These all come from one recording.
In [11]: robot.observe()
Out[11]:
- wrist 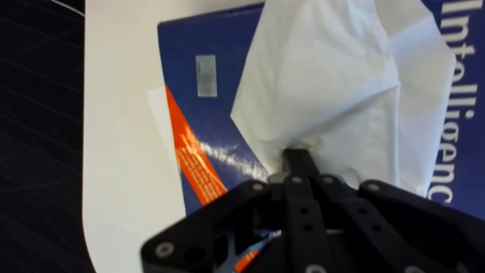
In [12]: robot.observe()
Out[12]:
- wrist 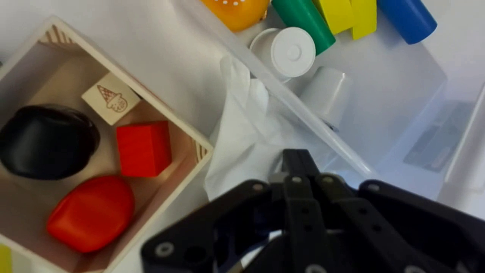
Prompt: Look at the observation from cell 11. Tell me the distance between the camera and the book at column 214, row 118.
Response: 18.3 centimetres

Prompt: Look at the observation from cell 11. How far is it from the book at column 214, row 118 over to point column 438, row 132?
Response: 12.7 centimetres

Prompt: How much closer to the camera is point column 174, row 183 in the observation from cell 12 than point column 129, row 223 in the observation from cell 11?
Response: 6.2 centimetres

